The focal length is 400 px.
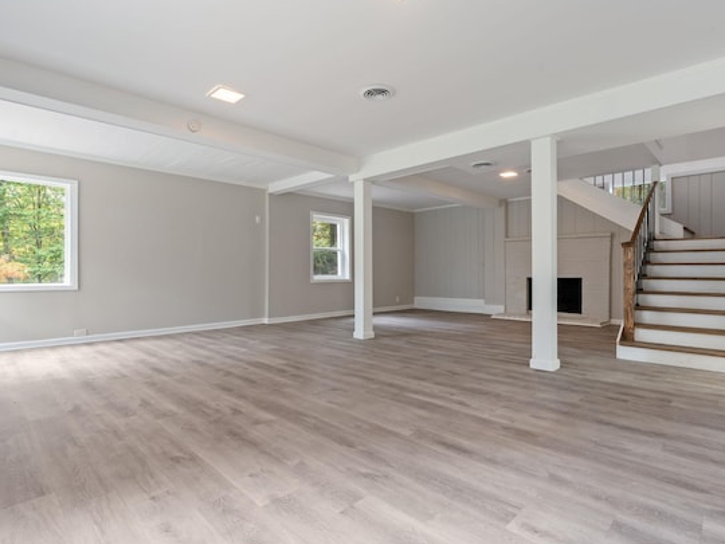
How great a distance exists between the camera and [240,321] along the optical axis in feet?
23.8

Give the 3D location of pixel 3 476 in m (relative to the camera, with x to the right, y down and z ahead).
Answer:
(-1.72, 0.98, 1.94)

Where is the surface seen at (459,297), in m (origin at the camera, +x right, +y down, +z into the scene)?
(2.32, 0.61, 9.57)

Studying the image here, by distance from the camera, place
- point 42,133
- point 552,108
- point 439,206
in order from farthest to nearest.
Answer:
point 439,206, point 42,133, point 552,108

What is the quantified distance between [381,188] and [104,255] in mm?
4780

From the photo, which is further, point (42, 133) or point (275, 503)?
point (42, 133)

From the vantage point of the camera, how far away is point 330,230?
28.8 feet

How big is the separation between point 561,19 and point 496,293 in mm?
6923

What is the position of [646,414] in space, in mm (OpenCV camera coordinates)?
(1879, 941, 2661)

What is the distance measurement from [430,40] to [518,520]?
278 cm

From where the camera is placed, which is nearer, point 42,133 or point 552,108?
point 552,108

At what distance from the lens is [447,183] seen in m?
7.18

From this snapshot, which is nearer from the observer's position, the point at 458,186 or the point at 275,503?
the point at 275,503

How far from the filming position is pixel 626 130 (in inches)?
146

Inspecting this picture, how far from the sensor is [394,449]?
2184 millimetres

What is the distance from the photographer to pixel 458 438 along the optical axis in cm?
231

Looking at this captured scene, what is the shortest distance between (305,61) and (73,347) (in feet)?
15.8

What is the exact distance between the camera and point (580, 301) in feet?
25.8

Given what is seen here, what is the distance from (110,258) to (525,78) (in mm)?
5702

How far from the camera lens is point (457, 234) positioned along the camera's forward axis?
9588mm

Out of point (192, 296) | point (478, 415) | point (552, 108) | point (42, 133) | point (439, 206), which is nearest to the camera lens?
point (478, 415)

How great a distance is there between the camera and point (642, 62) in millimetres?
2979

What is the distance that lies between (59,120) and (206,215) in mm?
2654
